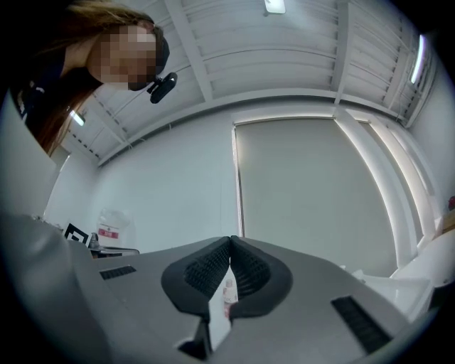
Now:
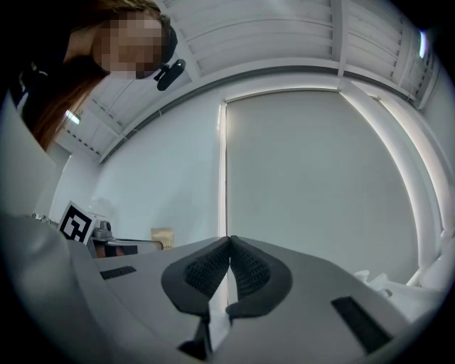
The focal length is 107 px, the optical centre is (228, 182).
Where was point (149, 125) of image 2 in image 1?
[158, 137]
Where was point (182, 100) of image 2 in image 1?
[192, 116]
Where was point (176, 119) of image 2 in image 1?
[190, 138]
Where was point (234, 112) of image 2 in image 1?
[242, 135]
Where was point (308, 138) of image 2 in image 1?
[305, 168]
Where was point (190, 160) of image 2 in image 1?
[214, 184]
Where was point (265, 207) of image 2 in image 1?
[273, 223]
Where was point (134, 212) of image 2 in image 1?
[156, 227]
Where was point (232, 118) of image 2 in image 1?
[241, 140]
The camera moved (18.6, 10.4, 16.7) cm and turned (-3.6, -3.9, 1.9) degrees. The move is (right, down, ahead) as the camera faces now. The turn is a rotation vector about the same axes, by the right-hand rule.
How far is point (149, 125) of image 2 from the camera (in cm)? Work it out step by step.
In image 1: (158, 137)
Lens distortion: too large to triangulate
Depth by eye: about 138.5 cm
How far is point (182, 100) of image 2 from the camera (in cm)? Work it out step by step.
In image 1: (192, 116)
Lens distortion: too large to triangulate
Depth by eye: about 128.7 cm
